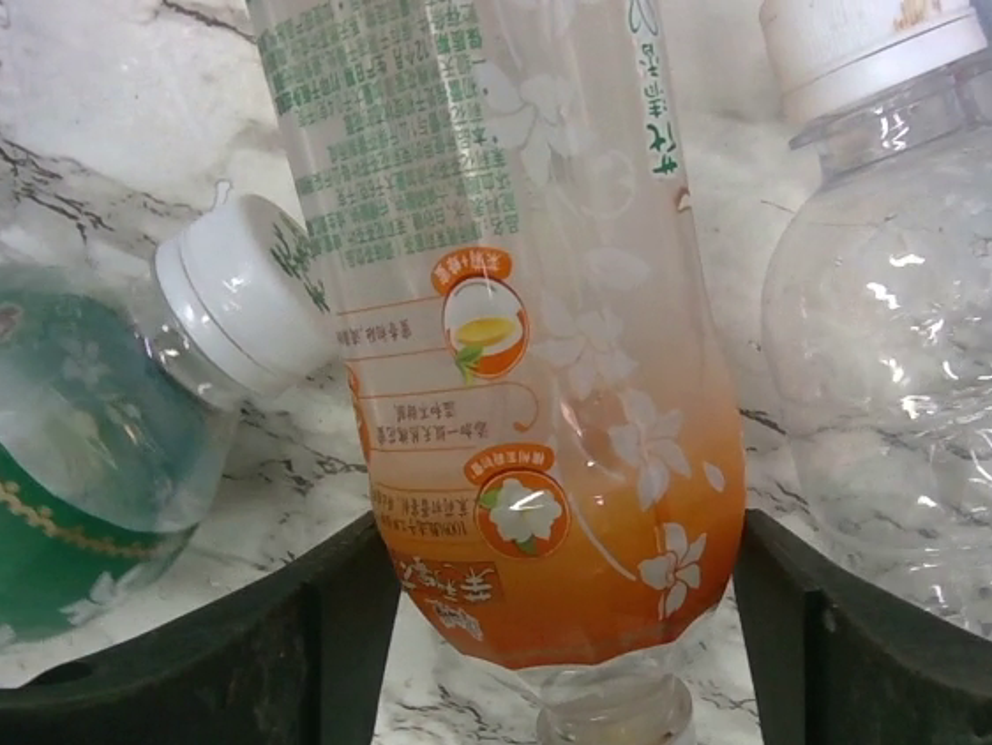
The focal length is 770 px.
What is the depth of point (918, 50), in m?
0.111
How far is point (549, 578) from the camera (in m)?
0.110
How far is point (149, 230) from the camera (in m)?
0.158
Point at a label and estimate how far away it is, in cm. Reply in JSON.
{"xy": [480, 136], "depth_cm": 9.7}
